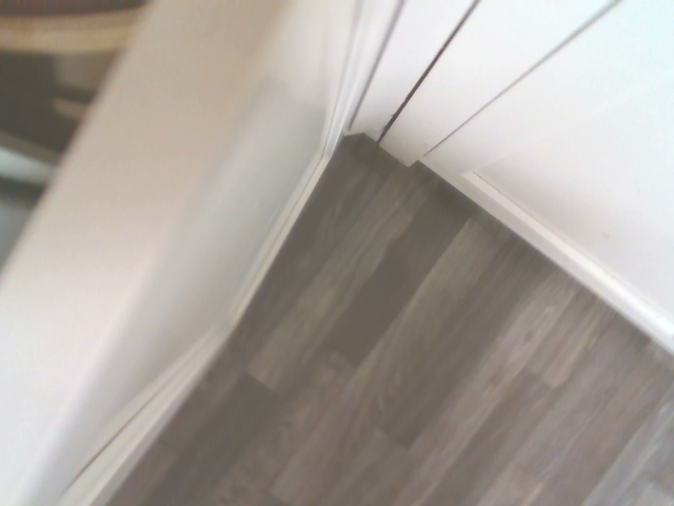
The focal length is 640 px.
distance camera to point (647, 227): 558 millimetres.
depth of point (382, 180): 878 millimetres.
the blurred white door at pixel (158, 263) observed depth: 104 millimetres.
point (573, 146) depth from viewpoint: 502 millimetres.
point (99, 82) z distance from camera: 730 millimetres.
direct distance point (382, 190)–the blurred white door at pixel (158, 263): 784 millimetres.
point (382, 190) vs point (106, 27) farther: Point (382, 190).
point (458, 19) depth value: 428 millimetres.
